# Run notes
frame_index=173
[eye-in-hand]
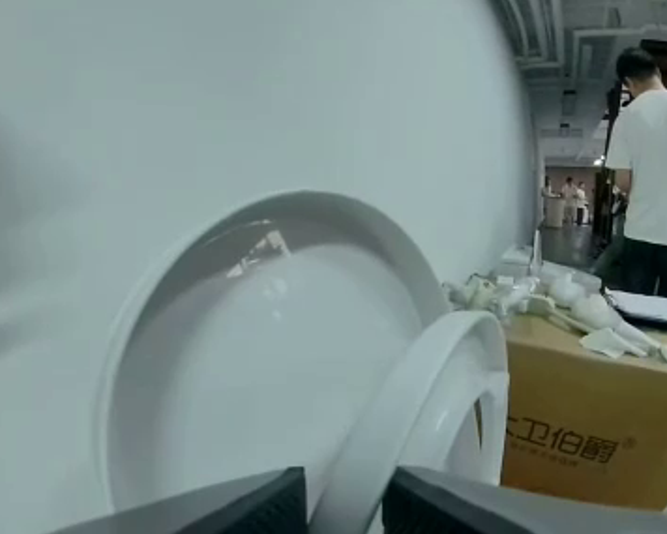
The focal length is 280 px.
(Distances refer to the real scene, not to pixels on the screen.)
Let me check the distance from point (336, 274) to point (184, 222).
7.2 inches

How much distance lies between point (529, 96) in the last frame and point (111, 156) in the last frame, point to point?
177.9 inches

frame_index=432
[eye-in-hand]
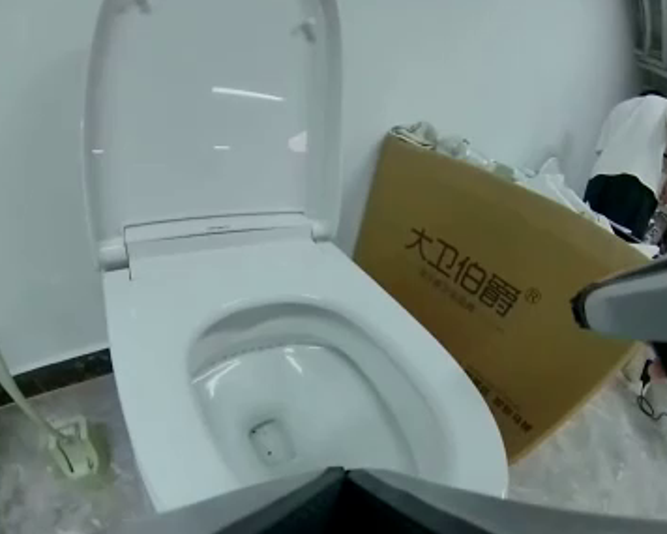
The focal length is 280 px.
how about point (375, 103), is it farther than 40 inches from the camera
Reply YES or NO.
NO

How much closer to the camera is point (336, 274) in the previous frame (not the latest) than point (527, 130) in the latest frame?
40.2 inches

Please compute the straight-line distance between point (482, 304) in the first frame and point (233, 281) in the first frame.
29.5 inches

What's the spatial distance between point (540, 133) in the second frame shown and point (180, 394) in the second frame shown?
75.2 inches

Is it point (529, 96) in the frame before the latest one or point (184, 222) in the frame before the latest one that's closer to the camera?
point (184, 222) in the frame before the latest one

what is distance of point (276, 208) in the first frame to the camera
6.8 inches

